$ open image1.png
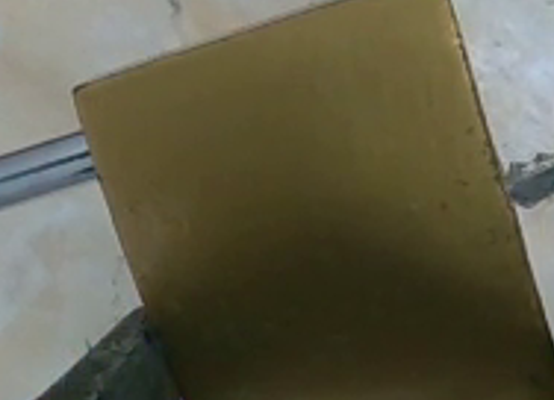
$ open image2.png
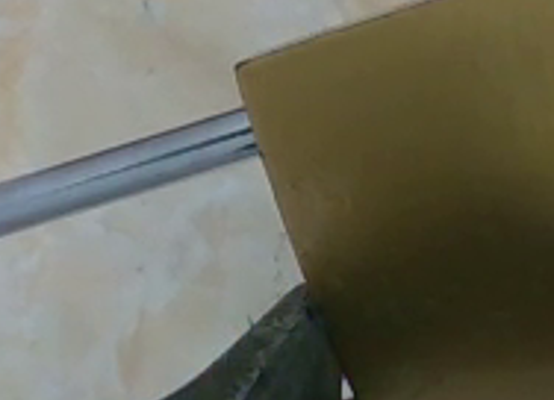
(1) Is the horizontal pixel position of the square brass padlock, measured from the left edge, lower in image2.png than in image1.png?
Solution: No
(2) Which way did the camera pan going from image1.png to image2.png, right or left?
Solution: Left
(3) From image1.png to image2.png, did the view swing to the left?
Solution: Yes
